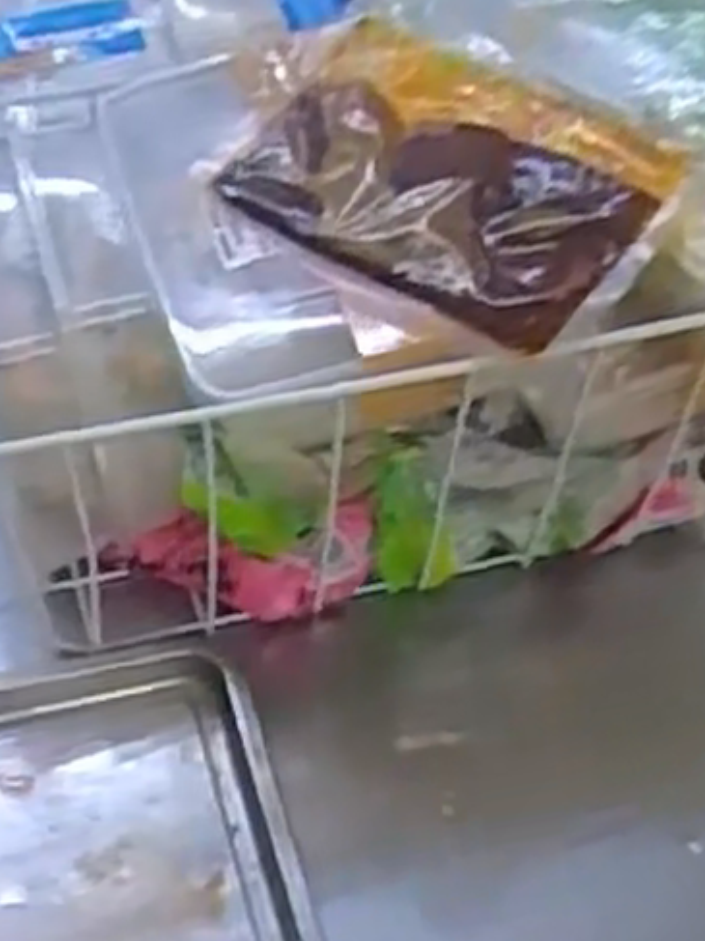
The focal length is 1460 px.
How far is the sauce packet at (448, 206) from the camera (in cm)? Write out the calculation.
Edge pixels: (262, 70), (646, 231)
Actual size ≈ 18.4 cm
Size in the image = sqrt((646 - 262)^2 + (231 - 70)^2) = 416 px
Depth = focal length * actual size / size in the image = 1460 * 18.4 / 416 = 64.6 cm
